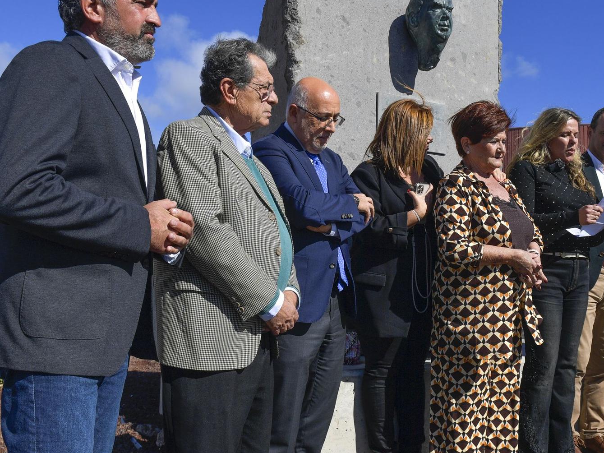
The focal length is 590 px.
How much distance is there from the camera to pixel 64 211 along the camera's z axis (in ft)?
4.85

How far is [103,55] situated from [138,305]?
0.75 meters

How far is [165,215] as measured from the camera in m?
1.72

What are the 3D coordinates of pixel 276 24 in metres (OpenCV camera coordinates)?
(-0.16, -1.29, 3.72)

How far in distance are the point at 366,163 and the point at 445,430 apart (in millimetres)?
1380

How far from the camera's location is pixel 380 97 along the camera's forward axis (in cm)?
382

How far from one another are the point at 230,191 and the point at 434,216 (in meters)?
1.34

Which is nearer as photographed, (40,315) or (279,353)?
(40,315)

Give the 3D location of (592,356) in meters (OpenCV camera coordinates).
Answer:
(1.90, 0.85, 3.74)

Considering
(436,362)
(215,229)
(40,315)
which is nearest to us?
(40,315)

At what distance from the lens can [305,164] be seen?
2.69m

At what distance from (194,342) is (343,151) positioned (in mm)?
2124

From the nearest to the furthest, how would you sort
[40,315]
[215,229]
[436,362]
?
[40,315]
[215,229]
[436,362]

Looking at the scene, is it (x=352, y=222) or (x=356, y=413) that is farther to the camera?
(x=356, y=413)

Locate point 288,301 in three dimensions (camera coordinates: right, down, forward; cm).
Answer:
(-5, 26, 205)

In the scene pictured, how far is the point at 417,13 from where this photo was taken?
3.89 metres

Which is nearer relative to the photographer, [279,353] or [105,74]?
[105,74]

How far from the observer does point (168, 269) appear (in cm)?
192

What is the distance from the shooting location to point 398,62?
3961 millimetres

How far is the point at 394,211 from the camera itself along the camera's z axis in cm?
295

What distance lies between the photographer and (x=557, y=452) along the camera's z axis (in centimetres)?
325

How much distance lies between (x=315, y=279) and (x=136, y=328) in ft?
2.88

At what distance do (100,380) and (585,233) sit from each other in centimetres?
264
